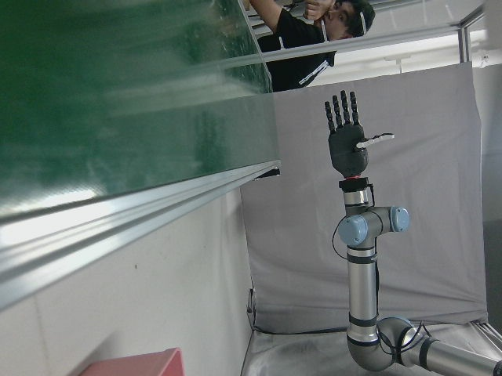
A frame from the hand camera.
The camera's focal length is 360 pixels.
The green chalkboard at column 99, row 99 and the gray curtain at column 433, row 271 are 156.3 centimetres apart.
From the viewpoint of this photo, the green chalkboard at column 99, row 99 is 13.2 centimetres away.
